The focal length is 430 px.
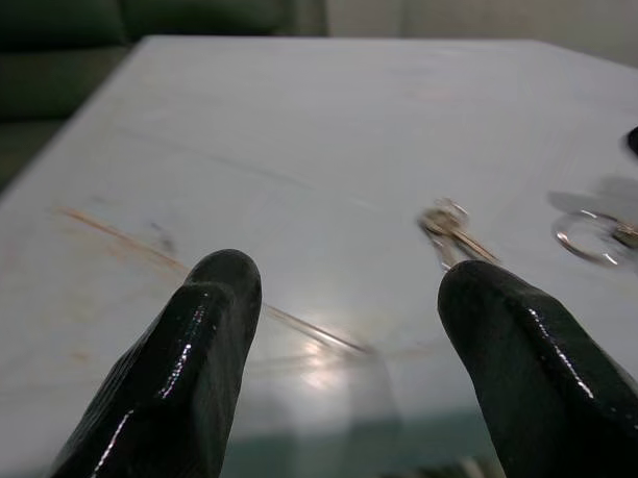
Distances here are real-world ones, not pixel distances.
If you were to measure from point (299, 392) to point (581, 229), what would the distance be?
0.205 metres

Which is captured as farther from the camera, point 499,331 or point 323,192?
point 323,192

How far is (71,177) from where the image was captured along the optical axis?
1.030 ft

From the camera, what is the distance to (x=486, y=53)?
855 mm

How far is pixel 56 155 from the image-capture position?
1.138 feet

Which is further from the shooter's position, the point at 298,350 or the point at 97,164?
the point at 97,164

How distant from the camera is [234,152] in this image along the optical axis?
1.160ft

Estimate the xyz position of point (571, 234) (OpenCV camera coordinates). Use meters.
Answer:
(0.153, -0.003, 0.255)

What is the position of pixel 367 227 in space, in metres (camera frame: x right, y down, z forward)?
(0.030, -0.007, 0.262)

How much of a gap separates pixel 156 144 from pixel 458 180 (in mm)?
253

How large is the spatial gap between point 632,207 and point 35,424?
34.8 centimetres

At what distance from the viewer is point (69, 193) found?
0.295 meters

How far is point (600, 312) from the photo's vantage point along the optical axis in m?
0.203

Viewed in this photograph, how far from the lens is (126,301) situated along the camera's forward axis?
0.680 ft

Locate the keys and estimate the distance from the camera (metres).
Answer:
(452, 230), 0.252 metres

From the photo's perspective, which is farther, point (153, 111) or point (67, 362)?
point (153, 111)

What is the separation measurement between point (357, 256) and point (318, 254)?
0.072ft

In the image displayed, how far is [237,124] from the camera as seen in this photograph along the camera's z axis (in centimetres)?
40.6
